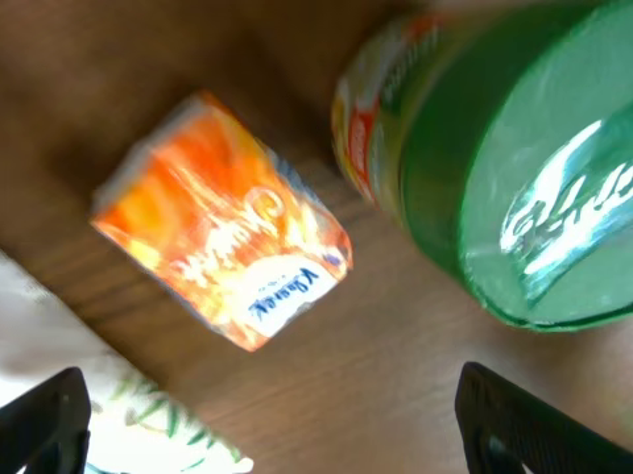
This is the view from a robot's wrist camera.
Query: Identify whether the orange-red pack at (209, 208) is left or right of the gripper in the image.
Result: left
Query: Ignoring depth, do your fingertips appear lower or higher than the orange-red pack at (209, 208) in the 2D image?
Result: lower
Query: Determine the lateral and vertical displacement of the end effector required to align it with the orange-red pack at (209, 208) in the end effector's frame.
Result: left: 20 millimetres and up: 22 millimetres
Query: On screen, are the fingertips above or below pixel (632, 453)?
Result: above
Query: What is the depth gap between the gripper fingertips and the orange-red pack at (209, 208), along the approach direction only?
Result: 51 millimetres
